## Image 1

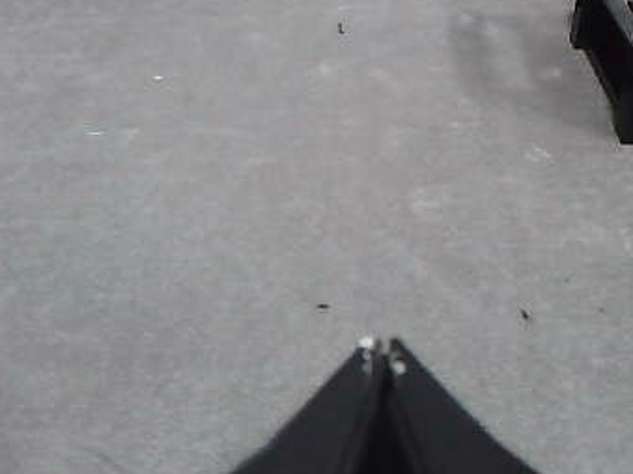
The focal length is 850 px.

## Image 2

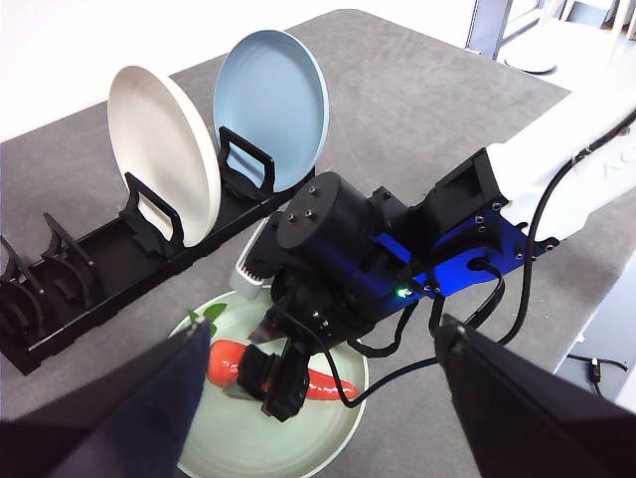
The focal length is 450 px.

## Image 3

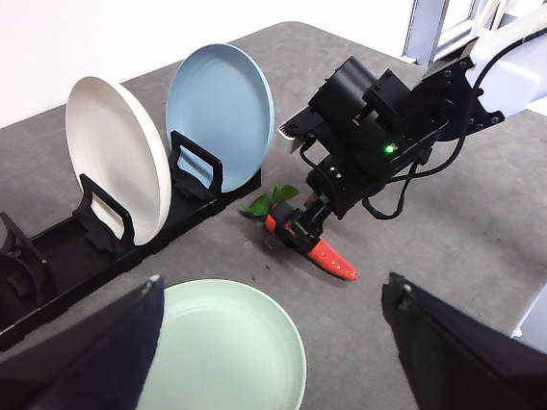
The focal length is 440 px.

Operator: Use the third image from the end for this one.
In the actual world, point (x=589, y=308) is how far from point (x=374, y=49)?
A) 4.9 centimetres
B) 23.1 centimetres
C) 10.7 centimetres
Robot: B)
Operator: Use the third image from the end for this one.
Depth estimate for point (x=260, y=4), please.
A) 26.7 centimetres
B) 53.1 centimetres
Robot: B)
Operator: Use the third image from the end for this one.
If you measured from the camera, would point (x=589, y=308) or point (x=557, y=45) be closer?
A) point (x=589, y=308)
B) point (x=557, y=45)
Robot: A)
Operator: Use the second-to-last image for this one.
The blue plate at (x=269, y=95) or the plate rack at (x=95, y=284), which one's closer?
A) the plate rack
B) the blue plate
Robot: A)
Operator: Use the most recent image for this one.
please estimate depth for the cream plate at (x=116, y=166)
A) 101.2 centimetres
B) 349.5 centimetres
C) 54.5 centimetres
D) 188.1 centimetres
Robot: C)
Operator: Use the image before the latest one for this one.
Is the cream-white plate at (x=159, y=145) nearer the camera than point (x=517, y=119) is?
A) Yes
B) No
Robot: A)
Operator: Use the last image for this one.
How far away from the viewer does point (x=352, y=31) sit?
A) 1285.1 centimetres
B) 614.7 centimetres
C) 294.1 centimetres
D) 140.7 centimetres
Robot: D)
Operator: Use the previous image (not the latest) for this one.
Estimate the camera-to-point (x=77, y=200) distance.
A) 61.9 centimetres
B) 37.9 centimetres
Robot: A)
